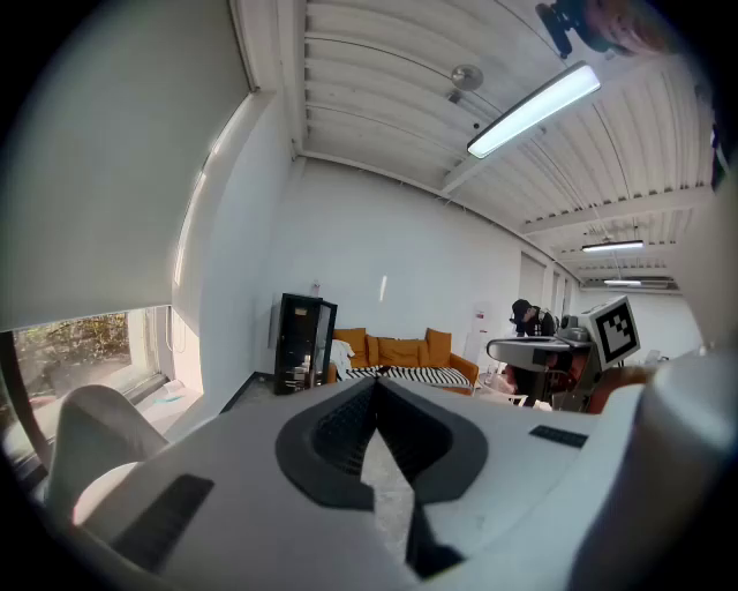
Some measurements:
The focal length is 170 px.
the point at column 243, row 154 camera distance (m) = 0.81
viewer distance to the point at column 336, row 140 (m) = 1.68
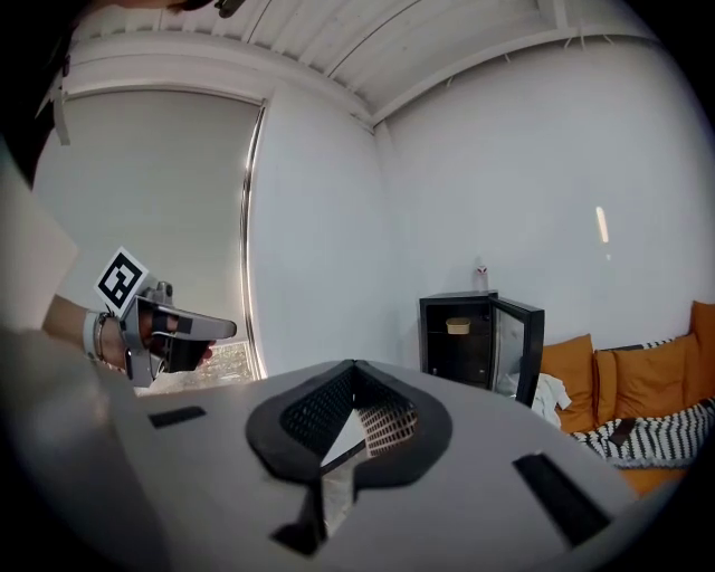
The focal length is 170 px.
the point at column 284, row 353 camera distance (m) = 0.68
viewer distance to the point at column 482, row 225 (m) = 0.89
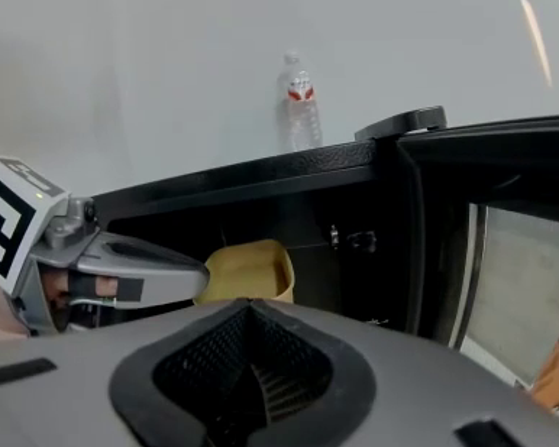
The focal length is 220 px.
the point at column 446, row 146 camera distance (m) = 0.10
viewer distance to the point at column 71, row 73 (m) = 0.39
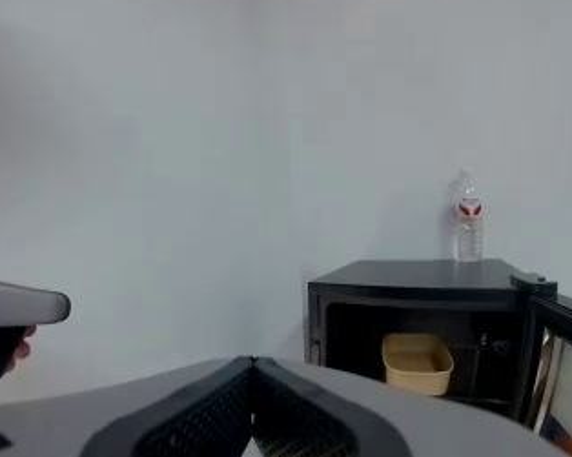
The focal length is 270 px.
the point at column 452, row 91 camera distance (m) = 0.65
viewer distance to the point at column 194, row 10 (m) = 0.70
